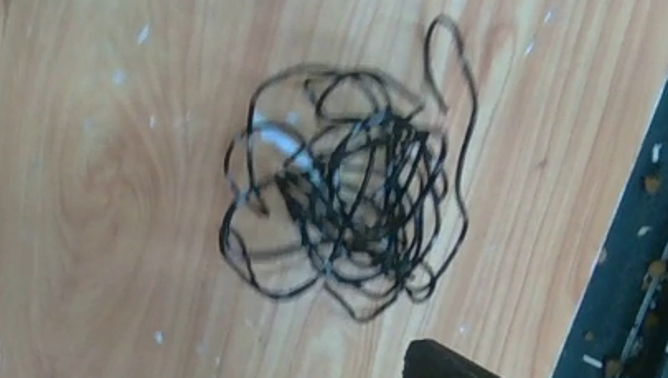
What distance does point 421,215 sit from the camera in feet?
0.78

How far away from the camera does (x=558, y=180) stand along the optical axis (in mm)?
245

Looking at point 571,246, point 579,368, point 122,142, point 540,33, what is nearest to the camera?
point 122,142

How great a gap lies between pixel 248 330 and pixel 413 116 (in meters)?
0.09

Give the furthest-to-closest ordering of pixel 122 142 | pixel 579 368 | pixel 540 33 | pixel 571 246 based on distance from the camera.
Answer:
pixel 579 368 > pixel 571 246 > pixel 540 33 > pixel 122 142

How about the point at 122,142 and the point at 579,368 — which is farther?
the point at 579,368

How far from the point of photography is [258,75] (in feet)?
0.70

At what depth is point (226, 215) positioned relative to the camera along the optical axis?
0.727 ft

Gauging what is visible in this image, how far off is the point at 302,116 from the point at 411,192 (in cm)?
4.3

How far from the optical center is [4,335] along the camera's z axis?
21.3 cm

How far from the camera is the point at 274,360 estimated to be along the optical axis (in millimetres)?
238

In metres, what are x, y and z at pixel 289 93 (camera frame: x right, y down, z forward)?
(-0.014, -0.028, 0.218)

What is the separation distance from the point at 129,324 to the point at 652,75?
0.18m

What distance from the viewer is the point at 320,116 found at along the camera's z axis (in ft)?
0.73

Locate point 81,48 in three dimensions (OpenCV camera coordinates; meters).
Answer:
(-0.073, -0.041, 0.200)

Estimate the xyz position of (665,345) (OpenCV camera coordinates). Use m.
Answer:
(0.117, 0.057, 0.275)

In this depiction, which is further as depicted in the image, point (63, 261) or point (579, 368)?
point (579, 368)

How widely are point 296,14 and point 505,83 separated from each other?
68 mm

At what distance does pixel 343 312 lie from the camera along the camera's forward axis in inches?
9.42

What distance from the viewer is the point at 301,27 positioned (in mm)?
214

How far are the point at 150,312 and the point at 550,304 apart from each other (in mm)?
135
